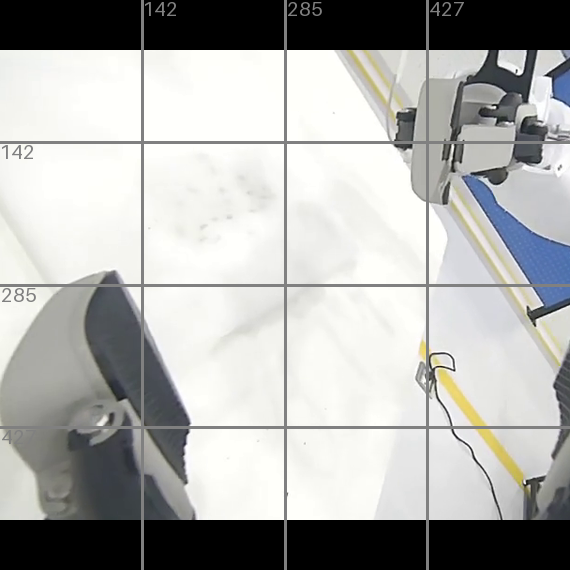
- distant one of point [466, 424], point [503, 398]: point [503, 398]
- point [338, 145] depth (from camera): 22.3 in
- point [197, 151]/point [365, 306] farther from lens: point [365, 306]
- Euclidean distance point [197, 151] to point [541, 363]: 143.5 in
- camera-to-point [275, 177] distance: 16.9 in
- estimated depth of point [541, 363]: 128.2 in
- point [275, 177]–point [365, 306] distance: 6.1 in
